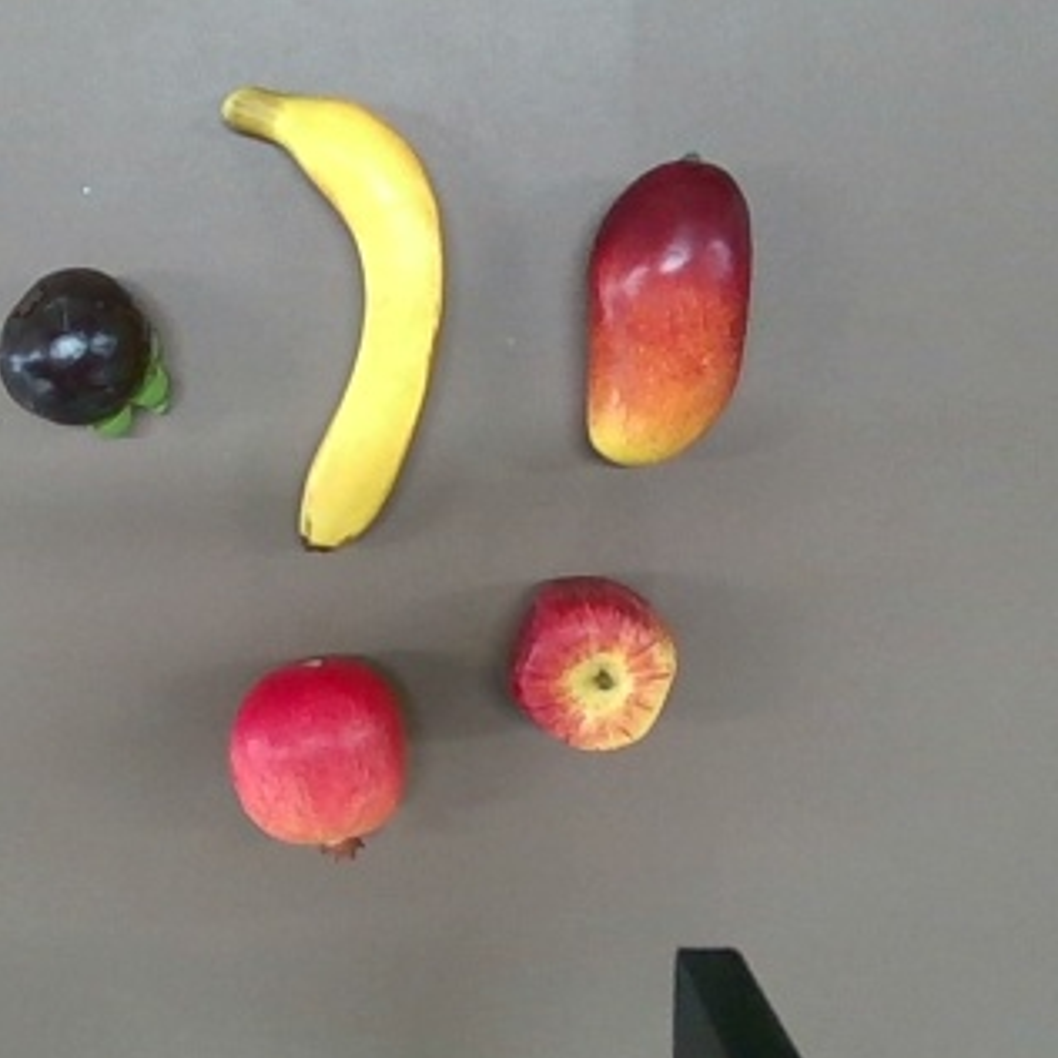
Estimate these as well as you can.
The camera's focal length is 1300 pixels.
1. Is the red apple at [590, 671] too wide to grasp if the fingers open to 120 millimetres? Format: JSON
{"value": false}
2. Across the image, toward the banana, which way does the red apple need to go? Left or right? Format: JSON
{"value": "left"}
3. For reaching the red apple, does the banana go up or down in the picture? Format: JSON
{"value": "down"}
